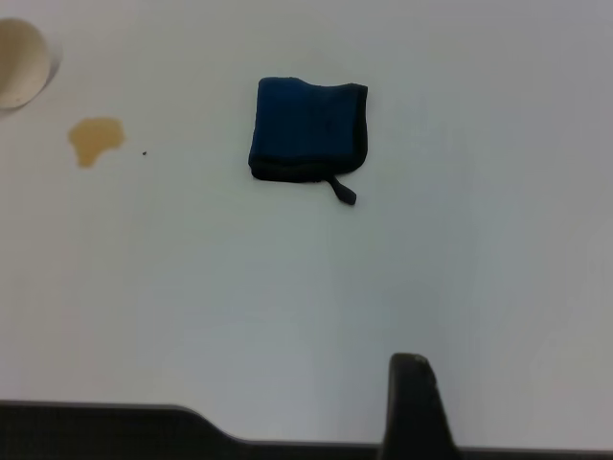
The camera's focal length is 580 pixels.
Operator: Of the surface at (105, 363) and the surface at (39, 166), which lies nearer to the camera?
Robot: The surface at (105, 363).
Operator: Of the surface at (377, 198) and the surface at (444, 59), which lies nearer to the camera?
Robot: The surface at (377, 198).
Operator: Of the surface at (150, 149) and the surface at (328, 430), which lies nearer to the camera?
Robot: The surface at (328, 430).
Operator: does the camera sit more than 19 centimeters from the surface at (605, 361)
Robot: Yes.
